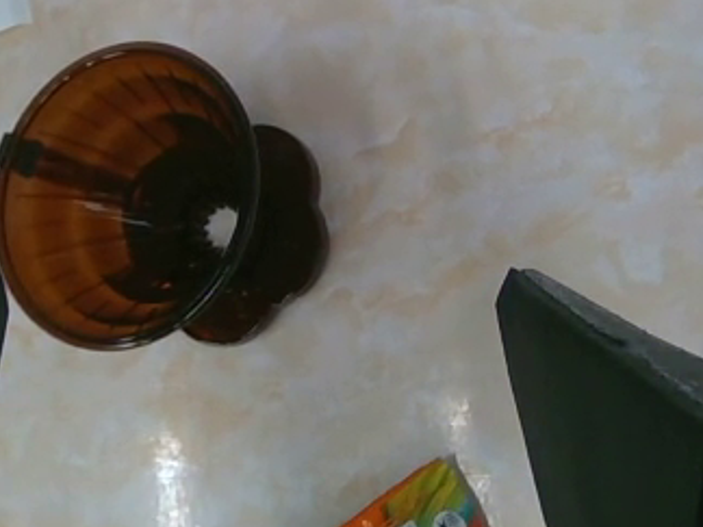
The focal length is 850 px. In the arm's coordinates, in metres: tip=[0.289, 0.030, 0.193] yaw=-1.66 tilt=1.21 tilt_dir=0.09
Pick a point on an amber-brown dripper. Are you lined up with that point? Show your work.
Amber-brown dripper: at (155, 213)
Where the gripper would land if it went straight down: (470, 362)
Offset right in the image ~ -0.125 m
Offset up in the image ~ 0.063 m
Image right, in the arm's axes = (cos(yaw), sin(yaw)) = (cos(-1.66), sin(-1.66)) = (-0.089, -0.996)
Image up, in the arm's axes = (-sin(yaw), cos(yaw)) = (0.996, -0.089)
Move = offset right * image right + offset up * image up = -0.125 * (-0.089, -0.996) + 0.063 * (0.996, -0.089) = (0.074, 0.119) m
New position = tip + move = (0.289, 0.030) + (0.074, 0.119) = (0.363, 0.149) m
Length of the move = sqrt(0.074**2 + 0.119**2) = 0.140 m
Lined up (within 0.02 m)? 0.140 >= 0.02, so no
